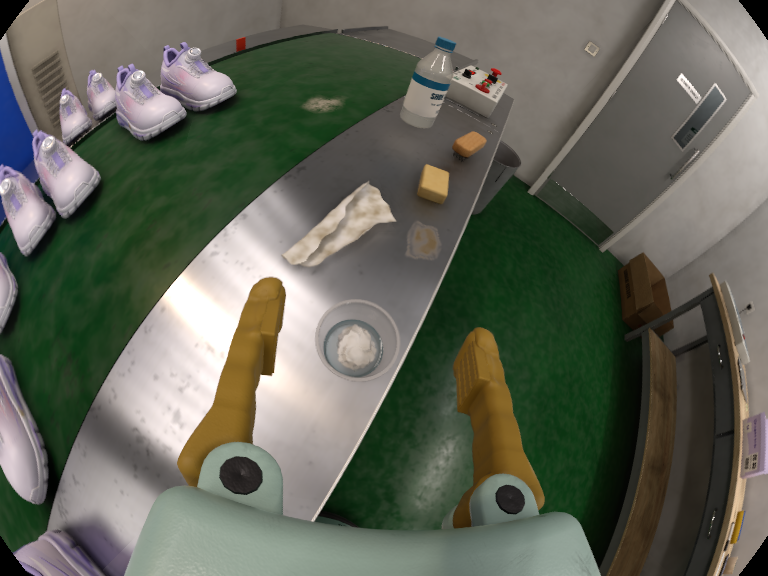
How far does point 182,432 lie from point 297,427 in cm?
11.2

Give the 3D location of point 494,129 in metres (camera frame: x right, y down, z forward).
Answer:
(0.278, -0.398, 0.575)

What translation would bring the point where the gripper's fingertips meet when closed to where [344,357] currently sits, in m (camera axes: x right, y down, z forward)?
(-0.030, 0.040, 0.097)

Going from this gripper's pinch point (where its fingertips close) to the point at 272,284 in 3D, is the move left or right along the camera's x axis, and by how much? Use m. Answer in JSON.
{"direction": "left", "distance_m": 0.044}

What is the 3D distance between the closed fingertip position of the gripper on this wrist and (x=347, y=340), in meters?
0.109

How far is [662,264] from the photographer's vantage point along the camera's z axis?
1.628 metres

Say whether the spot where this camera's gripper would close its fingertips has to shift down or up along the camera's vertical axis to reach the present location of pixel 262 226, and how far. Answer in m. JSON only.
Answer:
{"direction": "up", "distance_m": 0.092}

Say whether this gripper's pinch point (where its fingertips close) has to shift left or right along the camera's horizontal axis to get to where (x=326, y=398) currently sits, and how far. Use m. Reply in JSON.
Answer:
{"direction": "left", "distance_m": 0.047}

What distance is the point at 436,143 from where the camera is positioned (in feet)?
1.508

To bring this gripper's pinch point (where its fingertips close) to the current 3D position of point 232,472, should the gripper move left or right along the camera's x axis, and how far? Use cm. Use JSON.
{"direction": "left", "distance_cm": 2.7}

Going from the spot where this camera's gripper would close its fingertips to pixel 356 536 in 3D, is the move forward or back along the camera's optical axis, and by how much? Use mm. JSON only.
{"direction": "back", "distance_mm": 104}

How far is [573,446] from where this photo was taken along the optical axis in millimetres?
1032

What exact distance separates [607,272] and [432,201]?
2267 millimetres

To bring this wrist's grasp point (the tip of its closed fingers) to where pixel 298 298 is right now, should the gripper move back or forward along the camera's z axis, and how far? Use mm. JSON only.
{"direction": "forward", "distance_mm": 131}

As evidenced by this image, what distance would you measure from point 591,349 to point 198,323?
188.2cm

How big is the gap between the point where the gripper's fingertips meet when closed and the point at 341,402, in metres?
0.131

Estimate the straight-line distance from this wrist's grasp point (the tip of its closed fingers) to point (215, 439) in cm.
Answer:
9.3

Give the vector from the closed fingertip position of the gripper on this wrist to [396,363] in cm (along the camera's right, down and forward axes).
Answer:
(1.6, 5.2, 12.5)

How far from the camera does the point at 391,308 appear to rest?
0.933 ft

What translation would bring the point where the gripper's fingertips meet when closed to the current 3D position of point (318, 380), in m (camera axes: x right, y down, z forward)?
(-0.055, 0.063, 0.100)
